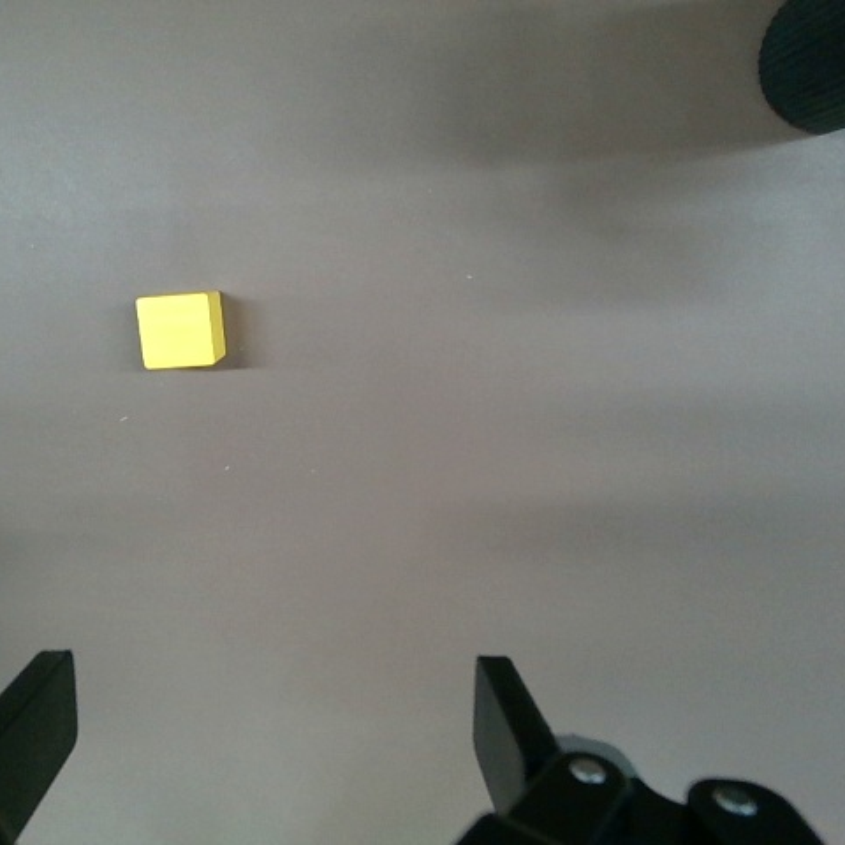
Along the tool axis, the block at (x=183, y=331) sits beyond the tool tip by 312 millimetres.
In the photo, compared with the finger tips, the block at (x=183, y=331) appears higher.
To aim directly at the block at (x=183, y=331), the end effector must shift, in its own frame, up.
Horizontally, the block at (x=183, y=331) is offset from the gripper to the left.
